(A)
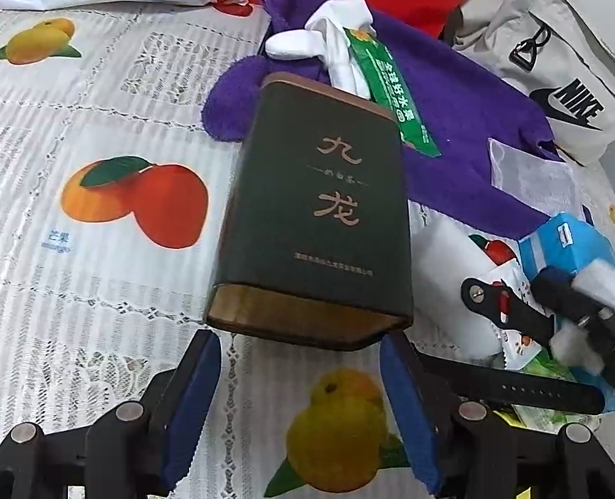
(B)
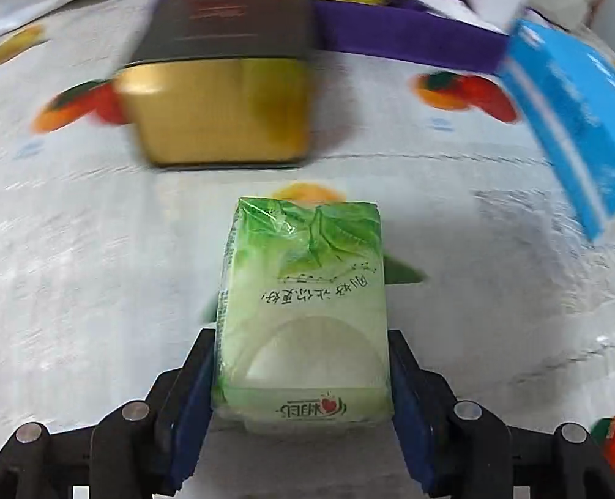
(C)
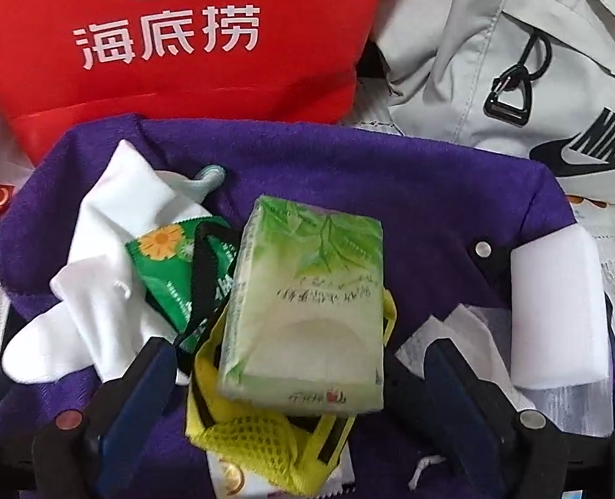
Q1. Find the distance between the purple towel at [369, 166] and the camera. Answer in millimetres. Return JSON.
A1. {"estimate_mm": 227}

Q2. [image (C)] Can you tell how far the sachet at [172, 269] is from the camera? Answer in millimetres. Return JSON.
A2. {"estimate_mm": 157}

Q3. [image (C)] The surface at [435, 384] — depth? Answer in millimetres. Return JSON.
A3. {"estimate_mm": 102}

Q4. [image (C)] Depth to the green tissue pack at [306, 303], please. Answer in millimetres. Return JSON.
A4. {"estimate_mm": 123}

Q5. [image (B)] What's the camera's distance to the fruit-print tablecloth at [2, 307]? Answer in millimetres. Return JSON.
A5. {"estimate_mm": 126}

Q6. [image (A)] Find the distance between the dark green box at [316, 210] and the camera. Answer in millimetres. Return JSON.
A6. {"estimate_mm": 145}

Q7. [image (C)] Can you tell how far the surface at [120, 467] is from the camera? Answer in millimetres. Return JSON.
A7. {"estimate_mm": 66}

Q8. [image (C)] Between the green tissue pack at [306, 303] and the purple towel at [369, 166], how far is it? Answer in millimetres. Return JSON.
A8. {"estimate_mm": 131}

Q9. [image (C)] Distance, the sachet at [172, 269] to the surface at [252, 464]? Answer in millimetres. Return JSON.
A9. {"estimate_mm": 88}

